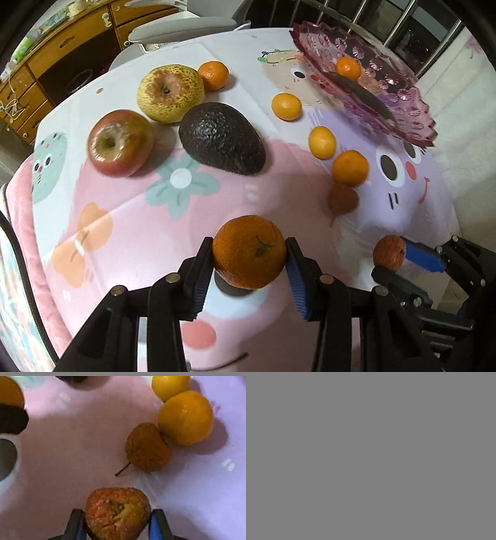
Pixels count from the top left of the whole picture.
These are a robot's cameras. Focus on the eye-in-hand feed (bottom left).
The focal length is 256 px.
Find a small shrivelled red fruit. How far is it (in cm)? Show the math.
Location: (117, 516)
Edges: (85, 518), (148, 518)
Size in the image = 148 - 85 = 63 px
Real size ~ 2.7 cm
Depth = focal length * real size / size in the image = 256 * 2.7 / 63 = 11.0 cm
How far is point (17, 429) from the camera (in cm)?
15.6
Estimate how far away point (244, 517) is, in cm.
15.9
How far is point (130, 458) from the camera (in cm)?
17.0
